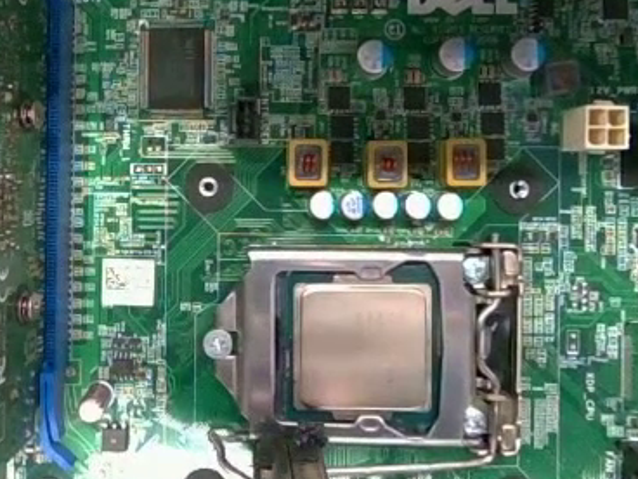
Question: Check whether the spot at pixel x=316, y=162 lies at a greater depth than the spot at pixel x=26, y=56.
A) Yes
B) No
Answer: A

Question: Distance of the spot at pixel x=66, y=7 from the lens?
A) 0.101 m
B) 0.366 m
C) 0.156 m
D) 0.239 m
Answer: C

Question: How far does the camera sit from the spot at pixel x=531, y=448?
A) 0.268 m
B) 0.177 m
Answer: B

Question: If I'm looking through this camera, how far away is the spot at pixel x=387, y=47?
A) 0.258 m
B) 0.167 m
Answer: B

